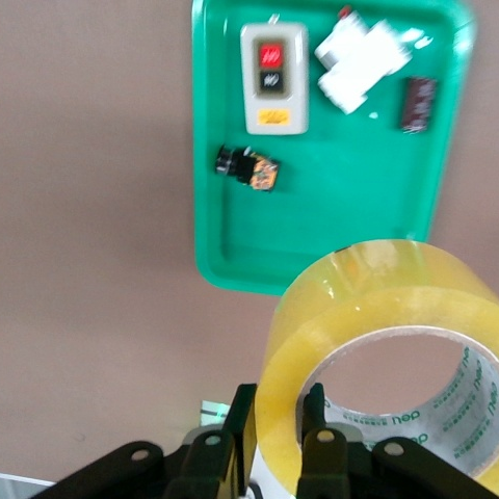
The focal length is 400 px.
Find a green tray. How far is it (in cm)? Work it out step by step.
Location: (359, 181)
Endpoints: (194, 147), (448, 147)
Size in the image = 448 − 194 = 254 px
Real size ≈ 26.3 cm
Distance = focal length × real size / size in the image = 400 × 26.3 / 254 = 41.4 cm
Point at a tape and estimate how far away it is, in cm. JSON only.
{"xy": [375, 290], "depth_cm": 13.1}
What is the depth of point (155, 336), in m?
0.58
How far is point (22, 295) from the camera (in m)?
0.57
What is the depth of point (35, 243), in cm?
52.9
